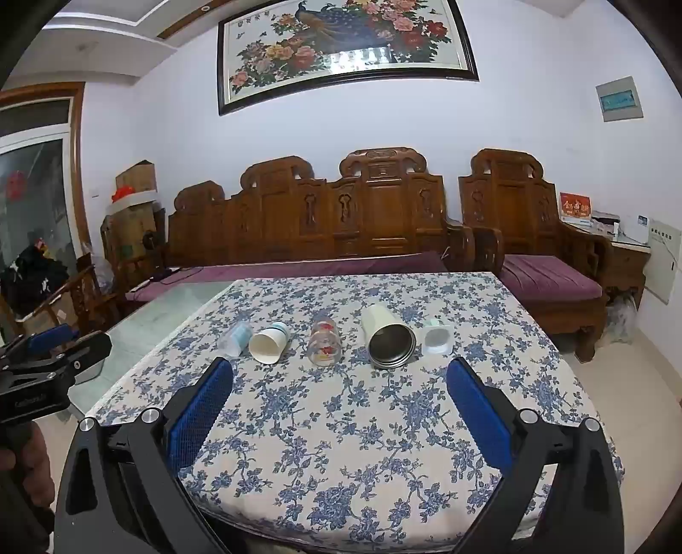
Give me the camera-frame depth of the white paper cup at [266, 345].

50.1 cm.

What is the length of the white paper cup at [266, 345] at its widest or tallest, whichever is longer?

9.4 cm.

